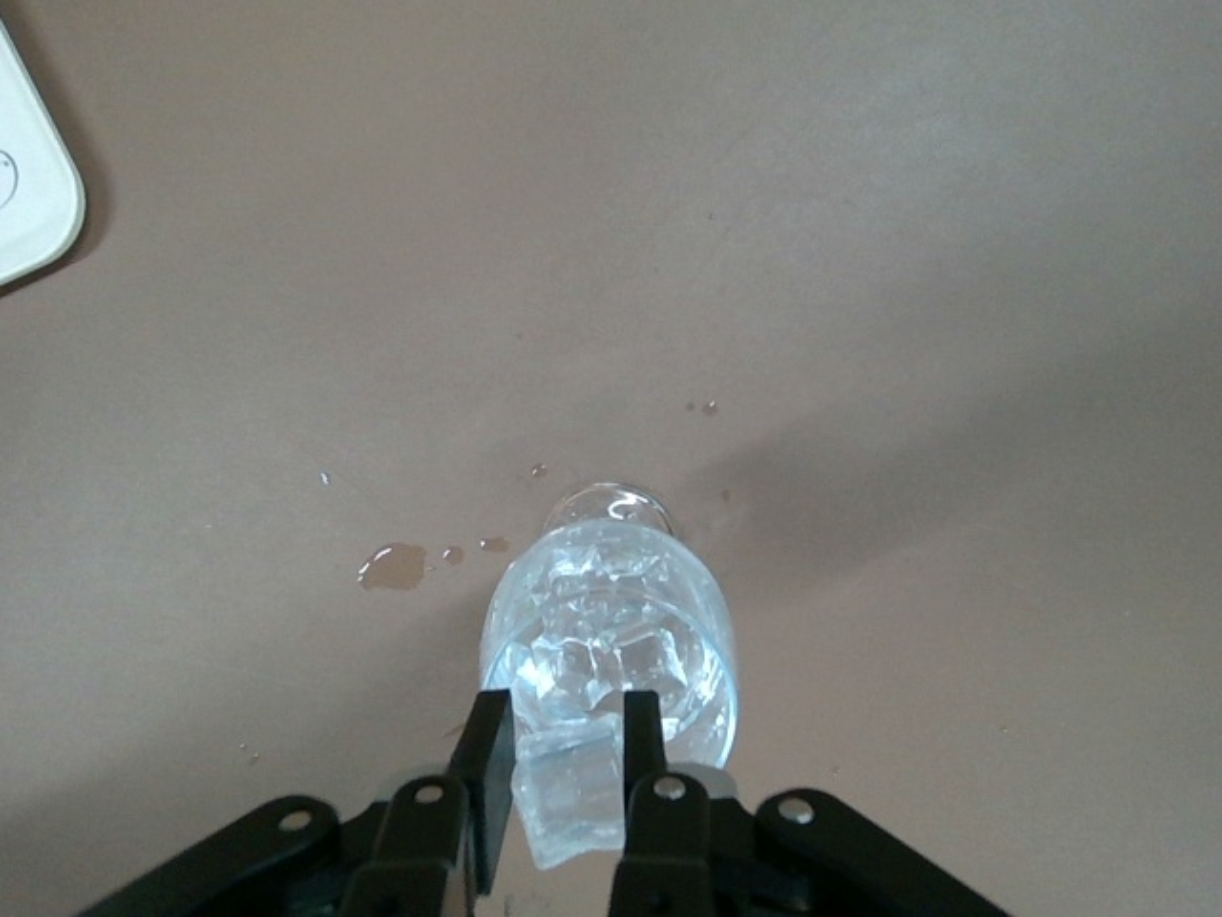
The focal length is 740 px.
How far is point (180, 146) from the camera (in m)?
0.358
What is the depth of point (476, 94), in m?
0.356
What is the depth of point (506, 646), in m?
0.197
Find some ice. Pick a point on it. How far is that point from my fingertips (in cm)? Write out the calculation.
Where the fingertips would meet: pixel (566, 730), depth ≈ 16.4 cm
Ice: pixel (566, 774), depth ≈ 16.6 cm
Forward = object depth − fingertip depth = 16.6 − 16.4 = 0.2 cm
Right of the fingertips ≈ 0.0 cm
Down from the fingertips ≈ 1.1 cm
Total distance = √(forward² + right² + down²) = √(0.2² + 0.0² + 1.1²) = 1.1 cm
